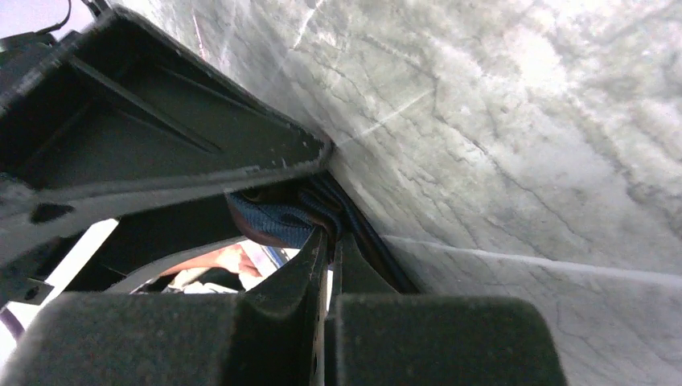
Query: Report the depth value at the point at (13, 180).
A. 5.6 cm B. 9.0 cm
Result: B
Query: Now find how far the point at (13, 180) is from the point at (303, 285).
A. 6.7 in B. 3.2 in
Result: B
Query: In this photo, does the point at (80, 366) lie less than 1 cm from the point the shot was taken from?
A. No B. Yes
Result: A
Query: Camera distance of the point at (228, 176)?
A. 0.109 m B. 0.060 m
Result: A
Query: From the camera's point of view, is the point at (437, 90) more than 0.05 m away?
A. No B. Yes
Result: B
